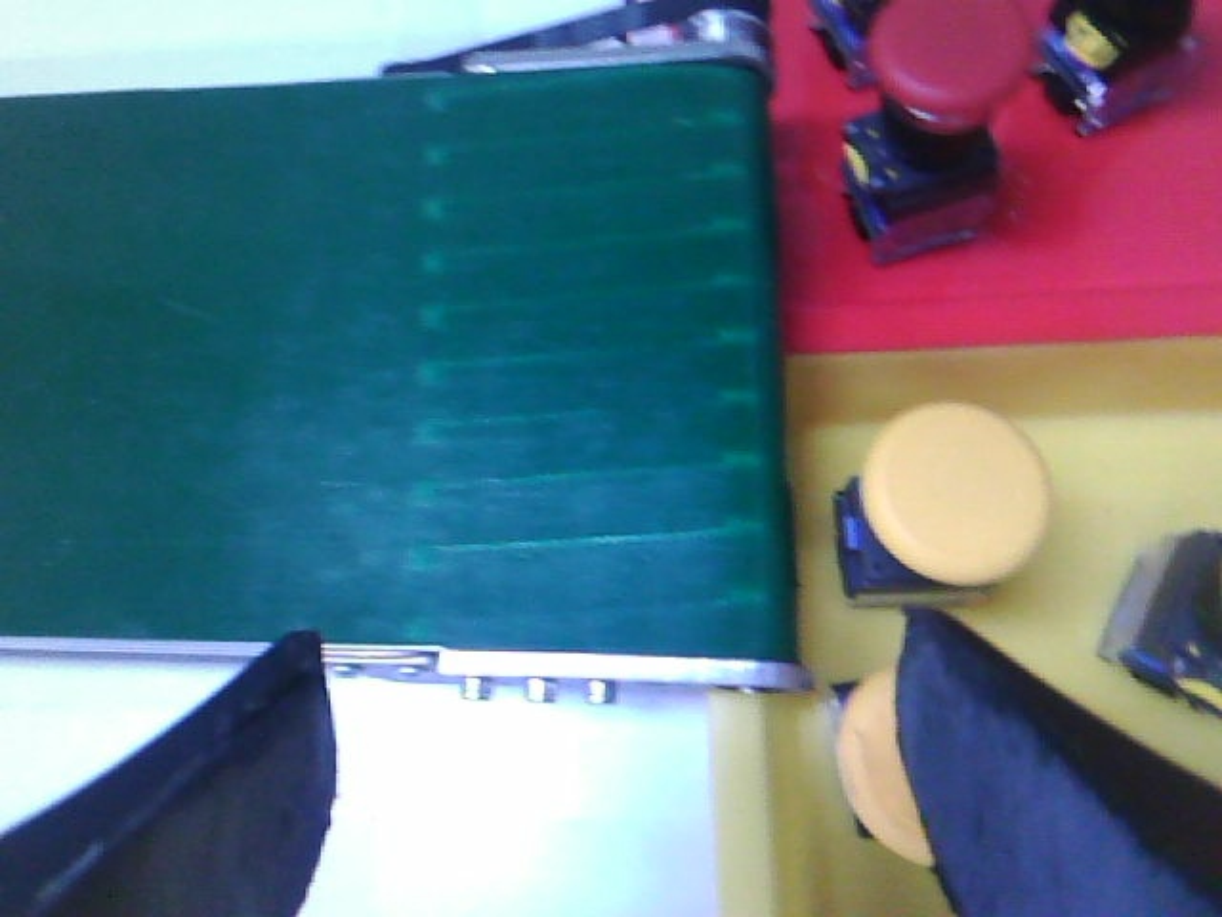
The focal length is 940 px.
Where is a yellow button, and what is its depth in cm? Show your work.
Pixel: (957, 495)
Edges: (955, 404), (955, 583)
Size in the image = 583 − 404 = 179 px
Physical size ≈ 3.8 cm
Distance = focal length × physical size ÷ size in the image = 940 × 3.8 ÷ 179 = 20.0 cm
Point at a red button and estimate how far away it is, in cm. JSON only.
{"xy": [948, 58], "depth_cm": 22.6}
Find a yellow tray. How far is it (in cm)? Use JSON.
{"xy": [1121, 419], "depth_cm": 27.2}
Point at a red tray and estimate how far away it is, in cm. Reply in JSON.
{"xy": [1100, 249], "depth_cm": 28.8}
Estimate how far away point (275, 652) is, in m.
0.105
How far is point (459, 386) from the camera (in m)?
0.225
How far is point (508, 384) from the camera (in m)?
0.223
